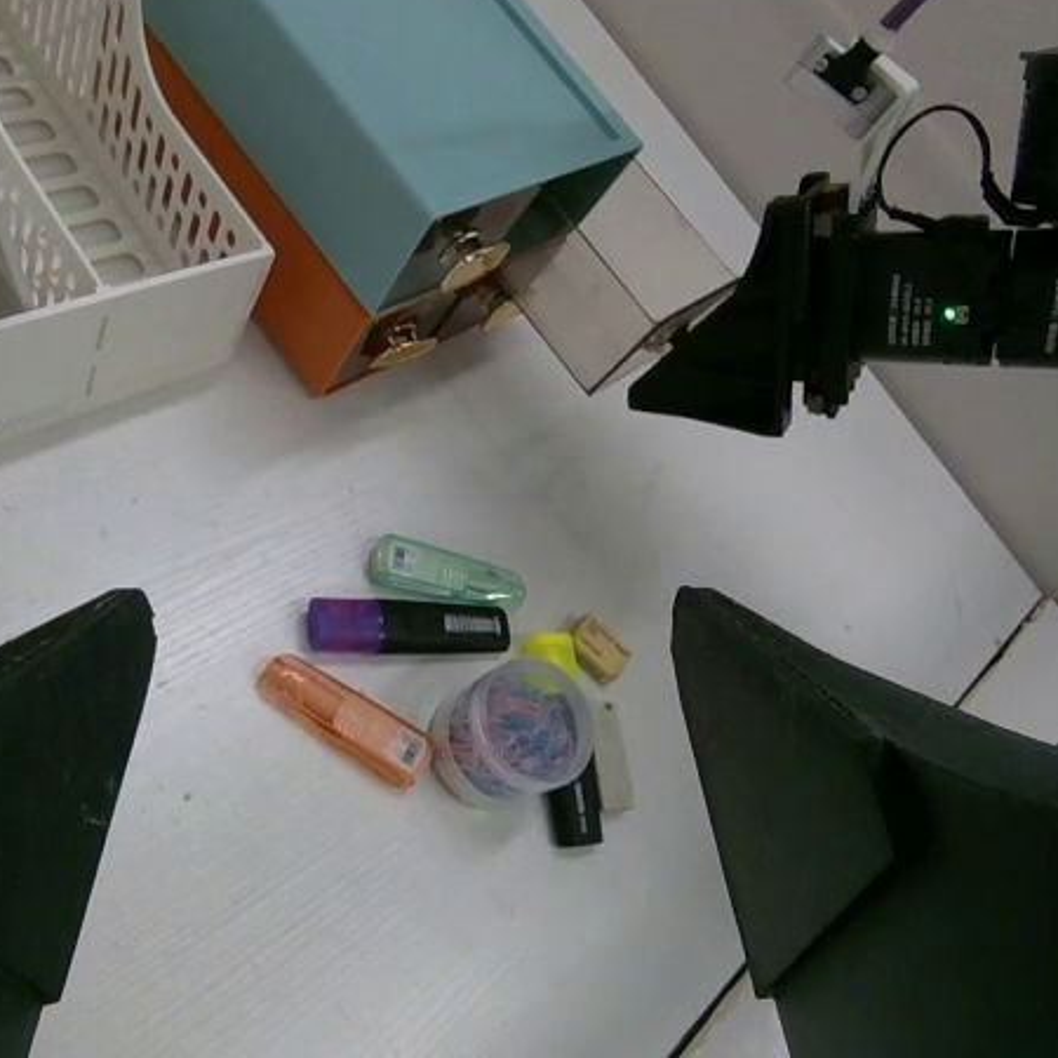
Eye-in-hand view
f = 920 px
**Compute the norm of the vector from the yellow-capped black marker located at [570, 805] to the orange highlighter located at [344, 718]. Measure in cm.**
It comes to 12.0 centimeters.

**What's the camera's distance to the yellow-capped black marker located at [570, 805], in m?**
0.440 meters or so.

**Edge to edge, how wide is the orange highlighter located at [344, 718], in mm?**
Roughly 26 millimeters.

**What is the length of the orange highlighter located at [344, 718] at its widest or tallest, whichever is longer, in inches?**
It's about 3.4 inches long.

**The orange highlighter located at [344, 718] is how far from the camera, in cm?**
Close to 41.0 centimeters.

